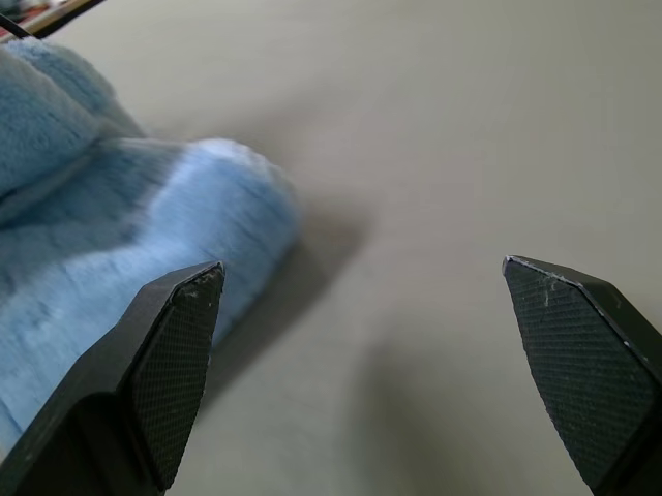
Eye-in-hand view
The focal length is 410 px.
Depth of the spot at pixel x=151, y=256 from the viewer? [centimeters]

12.7 cm or so.

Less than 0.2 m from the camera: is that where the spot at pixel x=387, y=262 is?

Yes.

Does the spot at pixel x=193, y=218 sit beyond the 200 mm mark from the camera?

No.

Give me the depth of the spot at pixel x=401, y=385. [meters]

About 0.118 m from the camera.

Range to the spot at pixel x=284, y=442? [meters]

Looks like 0.118 m.

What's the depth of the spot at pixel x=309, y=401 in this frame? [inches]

Approximately 4.9 in.

